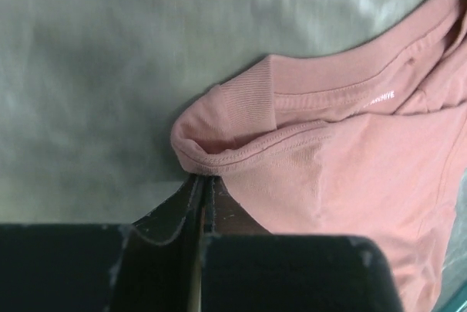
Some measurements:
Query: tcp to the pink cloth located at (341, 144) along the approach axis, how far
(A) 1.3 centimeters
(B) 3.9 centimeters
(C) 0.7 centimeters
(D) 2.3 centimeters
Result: B
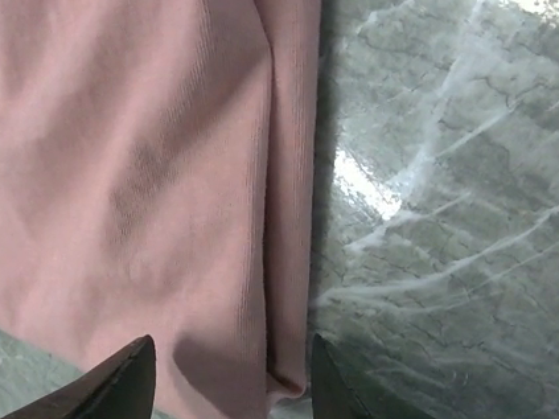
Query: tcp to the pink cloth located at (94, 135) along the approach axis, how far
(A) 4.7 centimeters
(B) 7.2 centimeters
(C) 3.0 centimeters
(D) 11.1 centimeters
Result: A
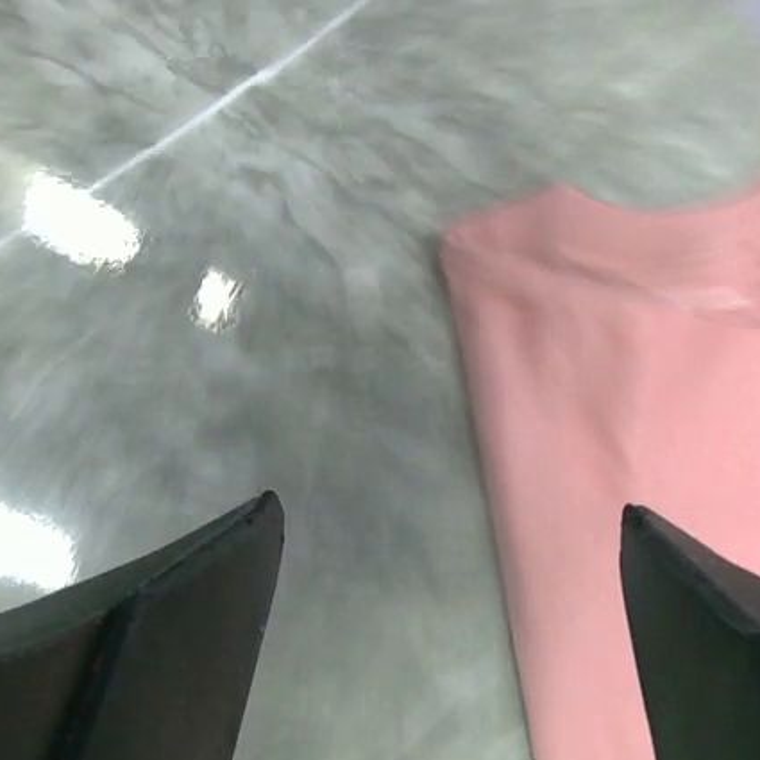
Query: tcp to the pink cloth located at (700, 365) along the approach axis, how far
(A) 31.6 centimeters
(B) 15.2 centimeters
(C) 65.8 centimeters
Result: B
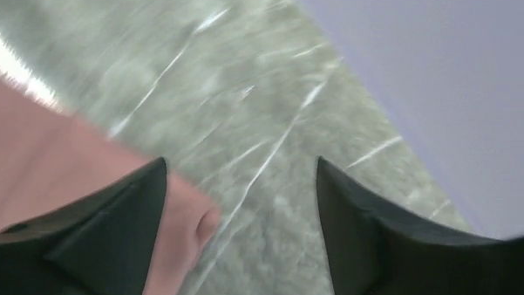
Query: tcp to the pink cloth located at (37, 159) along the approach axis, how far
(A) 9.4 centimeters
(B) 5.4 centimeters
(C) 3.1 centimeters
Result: C
